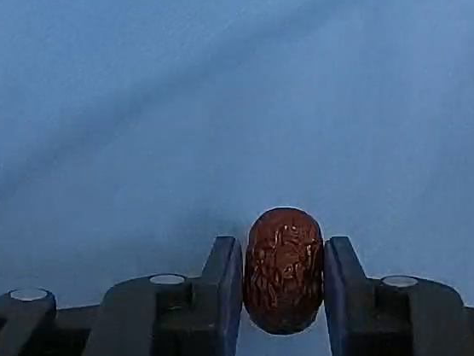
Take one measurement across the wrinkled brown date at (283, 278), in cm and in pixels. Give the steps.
Real span: about 2.8 cm
Opposite edges: (283, 207), (283, 334)
Apparent span = 334 - 207 = 127 px
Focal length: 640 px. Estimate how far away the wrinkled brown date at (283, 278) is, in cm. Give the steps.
Depth = focal length * real span / apparent span = 640 * 2.8 / 127 = 14.1 cm
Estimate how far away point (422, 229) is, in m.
0.200
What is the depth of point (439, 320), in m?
0.088
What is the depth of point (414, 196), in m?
0.204
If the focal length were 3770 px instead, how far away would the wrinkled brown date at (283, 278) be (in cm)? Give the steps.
Depth = focal length * real span / apparent span = 3770 * 2.8 / 127 = 83.1 cm
